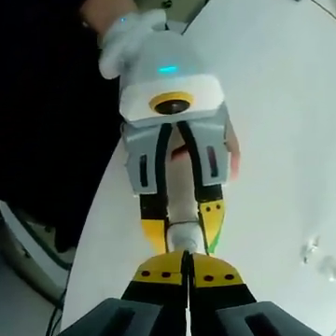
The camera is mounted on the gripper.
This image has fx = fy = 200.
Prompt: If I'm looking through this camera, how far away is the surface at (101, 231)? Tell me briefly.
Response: Somewhere near 0.239 meters.

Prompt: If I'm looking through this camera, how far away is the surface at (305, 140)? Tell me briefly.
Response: Somewhere near 0.233 meters.

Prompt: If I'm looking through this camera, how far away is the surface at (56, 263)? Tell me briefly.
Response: Somewhere near 0.298 meters.

